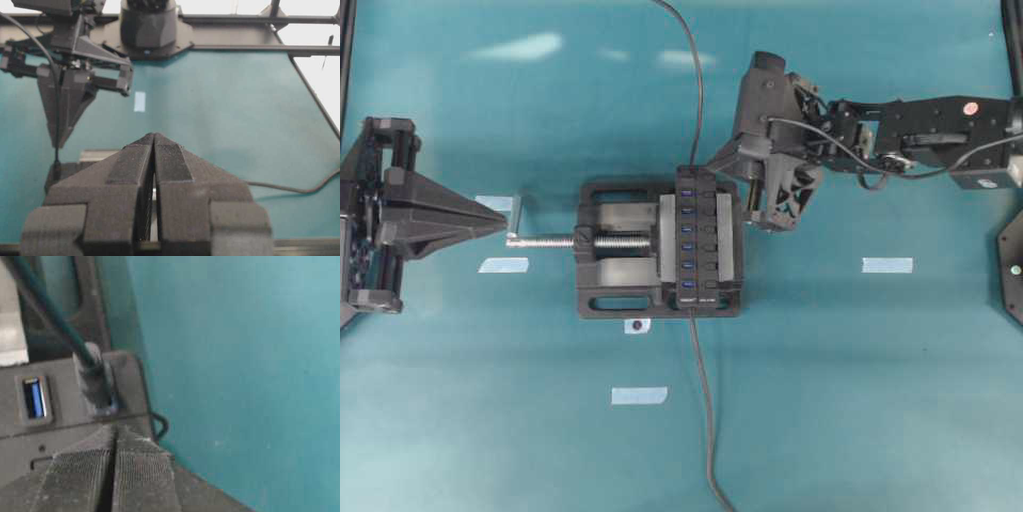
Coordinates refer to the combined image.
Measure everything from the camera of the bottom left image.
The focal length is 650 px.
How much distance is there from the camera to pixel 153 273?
277 mm

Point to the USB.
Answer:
(95, 380)

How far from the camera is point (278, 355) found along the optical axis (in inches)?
10.74

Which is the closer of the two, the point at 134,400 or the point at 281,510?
the point at 134,400

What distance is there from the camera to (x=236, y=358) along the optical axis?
27.0 cm

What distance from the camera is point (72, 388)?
7.92 inches

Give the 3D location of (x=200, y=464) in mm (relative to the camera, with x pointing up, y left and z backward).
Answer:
(-31, -12, -255)

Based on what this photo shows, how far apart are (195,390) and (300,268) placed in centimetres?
7.2

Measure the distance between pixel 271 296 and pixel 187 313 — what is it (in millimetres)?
37

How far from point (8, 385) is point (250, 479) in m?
0.105

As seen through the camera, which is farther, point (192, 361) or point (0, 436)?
point (192, 361)

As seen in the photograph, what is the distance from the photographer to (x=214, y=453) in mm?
257

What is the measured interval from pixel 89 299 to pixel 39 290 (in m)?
0.141

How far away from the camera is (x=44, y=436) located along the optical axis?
195 millimetres

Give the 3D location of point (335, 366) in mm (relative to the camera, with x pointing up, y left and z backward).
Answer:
(7, -68, -274)

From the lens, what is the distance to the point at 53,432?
196mm

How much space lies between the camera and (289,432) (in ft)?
0.864

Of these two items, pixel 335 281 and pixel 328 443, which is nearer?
pixel 328 443
